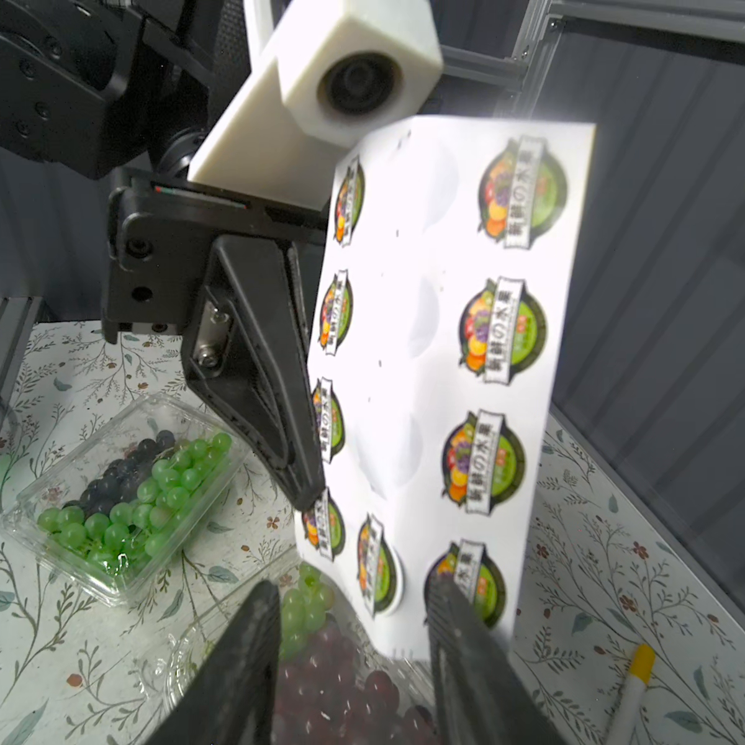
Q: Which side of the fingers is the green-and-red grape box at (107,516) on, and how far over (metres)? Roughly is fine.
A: left 0.22 metres
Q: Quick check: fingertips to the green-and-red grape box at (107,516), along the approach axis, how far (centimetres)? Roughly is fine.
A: about 20 centimetres
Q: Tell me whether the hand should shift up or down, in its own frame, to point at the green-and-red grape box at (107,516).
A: down
